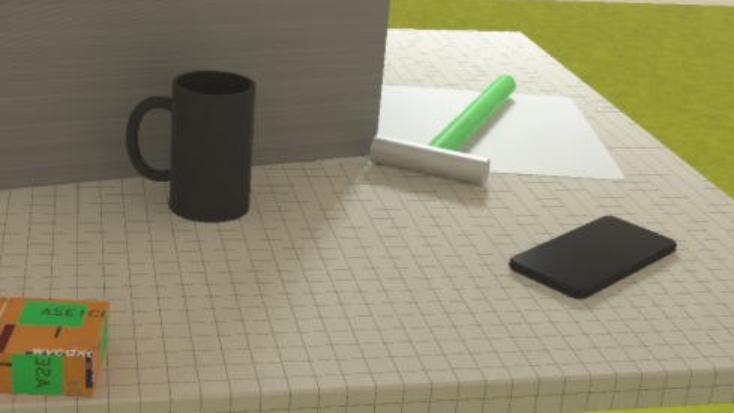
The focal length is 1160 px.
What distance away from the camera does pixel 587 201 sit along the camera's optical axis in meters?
1.062

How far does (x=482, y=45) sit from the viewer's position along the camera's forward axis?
153.5cm

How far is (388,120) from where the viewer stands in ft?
4.002

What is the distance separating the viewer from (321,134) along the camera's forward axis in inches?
42.86

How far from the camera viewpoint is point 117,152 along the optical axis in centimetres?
100.5

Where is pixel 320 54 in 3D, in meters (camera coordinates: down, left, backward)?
(-0.139, 0.043, -1.054)

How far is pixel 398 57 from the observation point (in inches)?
56.98

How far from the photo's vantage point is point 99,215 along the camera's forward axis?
945 millimetres

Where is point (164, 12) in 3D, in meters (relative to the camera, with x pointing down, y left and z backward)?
(-0.164, 0.171, -0.973)

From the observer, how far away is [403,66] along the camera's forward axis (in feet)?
4.633

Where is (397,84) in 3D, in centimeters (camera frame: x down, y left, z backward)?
(-14.1, -3.5, -134.2)

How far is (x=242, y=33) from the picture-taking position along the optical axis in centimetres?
101.2
